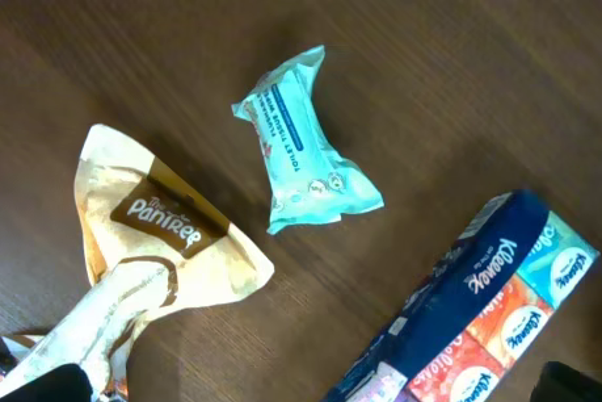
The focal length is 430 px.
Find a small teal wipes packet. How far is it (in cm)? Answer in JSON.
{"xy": [320, 184], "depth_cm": 28.2}
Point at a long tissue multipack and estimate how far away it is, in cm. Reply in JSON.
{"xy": [420, 381], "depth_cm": 26.8}
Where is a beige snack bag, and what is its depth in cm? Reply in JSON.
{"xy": [175, 262], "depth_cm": 27.1}
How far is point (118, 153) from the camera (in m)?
0.291
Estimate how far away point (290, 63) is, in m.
0.289
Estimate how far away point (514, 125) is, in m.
0.359
